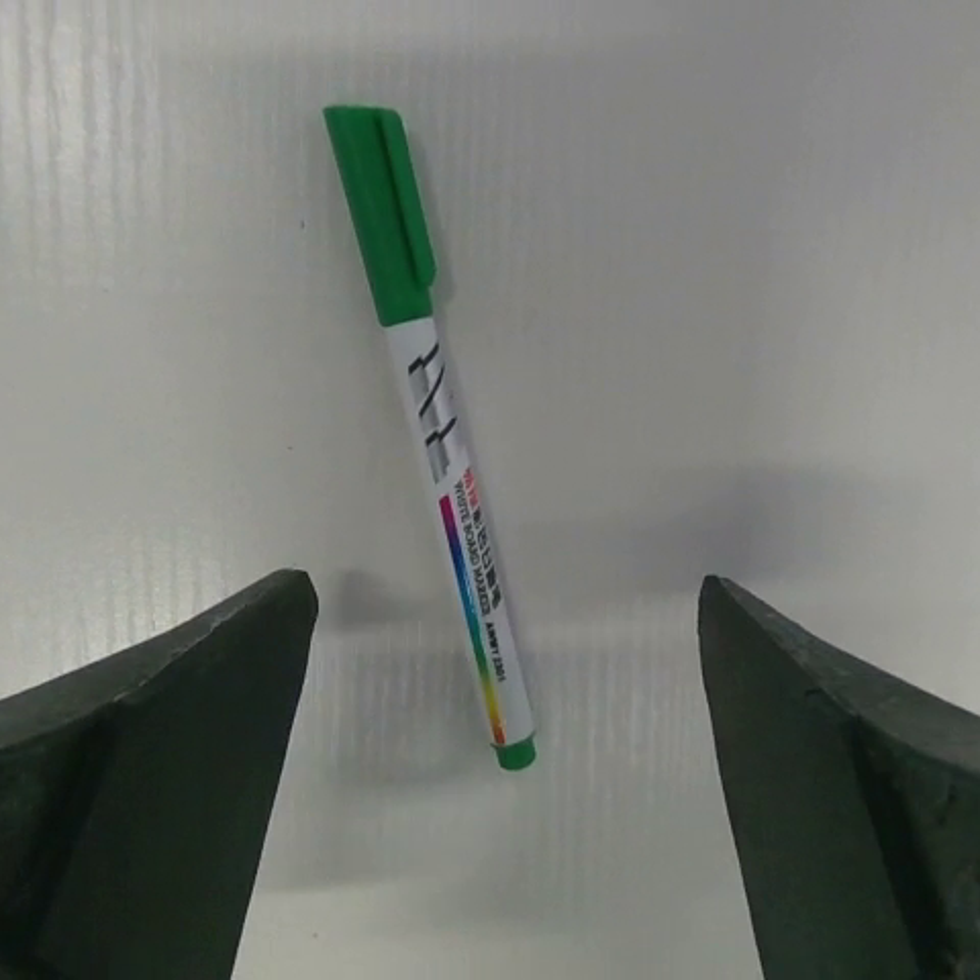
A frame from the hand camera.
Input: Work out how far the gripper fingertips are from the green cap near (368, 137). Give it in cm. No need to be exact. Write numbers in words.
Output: Nine centimetres.
